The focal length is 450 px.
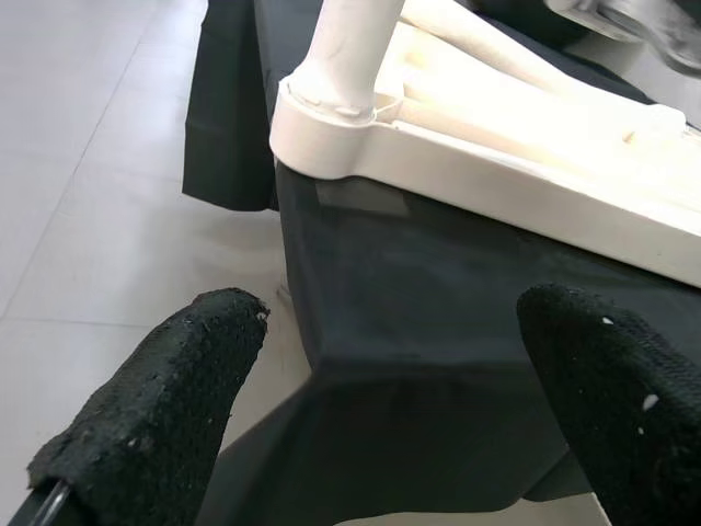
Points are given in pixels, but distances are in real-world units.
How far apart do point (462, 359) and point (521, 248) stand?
0.121m

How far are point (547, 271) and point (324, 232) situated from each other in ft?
0.500

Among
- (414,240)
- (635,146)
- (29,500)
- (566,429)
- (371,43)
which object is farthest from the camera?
(635,146)

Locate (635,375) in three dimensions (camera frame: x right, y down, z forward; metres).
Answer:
(0.042, 0.016, 0.067)

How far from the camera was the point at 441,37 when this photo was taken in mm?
454

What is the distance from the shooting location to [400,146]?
26.2 cm

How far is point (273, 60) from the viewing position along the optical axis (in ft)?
1.204

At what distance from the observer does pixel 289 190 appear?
0.869ft

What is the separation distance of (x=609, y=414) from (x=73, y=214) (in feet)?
3.883

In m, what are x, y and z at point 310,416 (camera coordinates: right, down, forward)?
(-0.020, 0.071, 0.212)

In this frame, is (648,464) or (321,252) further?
(321,252)

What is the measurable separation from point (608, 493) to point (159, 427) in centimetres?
6.8

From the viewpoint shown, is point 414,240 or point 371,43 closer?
point 371,43

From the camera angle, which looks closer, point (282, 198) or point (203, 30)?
point (282, 198)

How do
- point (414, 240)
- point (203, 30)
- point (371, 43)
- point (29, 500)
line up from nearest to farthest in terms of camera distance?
point (29, 500)
point (371, 43)
point (414, 240)
point (203, 30)

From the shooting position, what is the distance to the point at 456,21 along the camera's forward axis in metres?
0.451

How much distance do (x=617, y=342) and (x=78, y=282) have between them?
3.385 feet

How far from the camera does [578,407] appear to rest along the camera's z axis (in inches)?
3.13

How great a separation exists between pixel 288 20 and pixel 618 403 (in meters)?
0.473

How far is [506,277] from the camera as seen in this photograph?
276 mm

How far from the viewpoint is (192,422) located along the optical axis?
0.069m

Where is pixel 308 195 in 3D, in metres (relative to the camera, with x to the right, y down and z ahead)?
(-0.026, -0.042, 0.266)

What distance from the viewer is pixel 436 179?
0.280 metres
